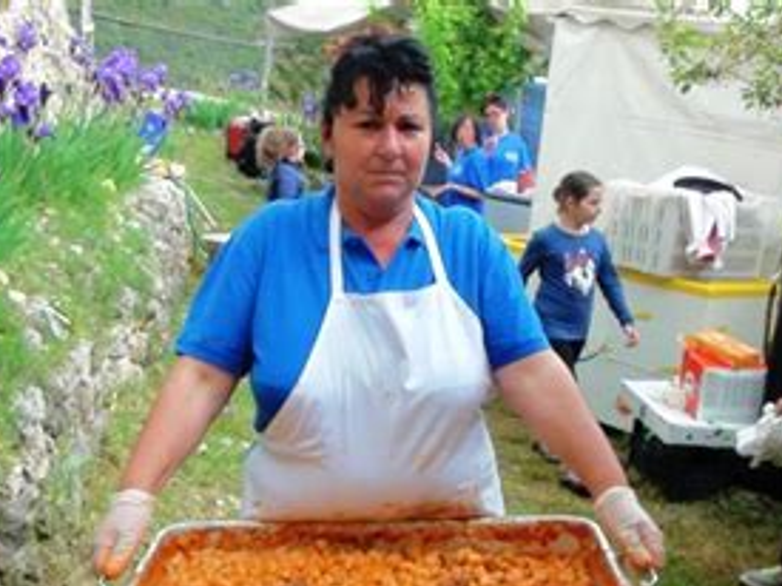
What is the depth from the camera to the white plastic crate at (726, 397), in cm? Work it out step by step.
Edge pixels: (697, 397), (763, 397)
Actual size across the view ≈ 31.6 cm
Size in the image = 763 − 697 = 66 px
Focal length ≈ 1340 px
Depth = focal length × actual size ÷ size in the image = 1340 × 31.6 ÷ 66 = 641.6 cm
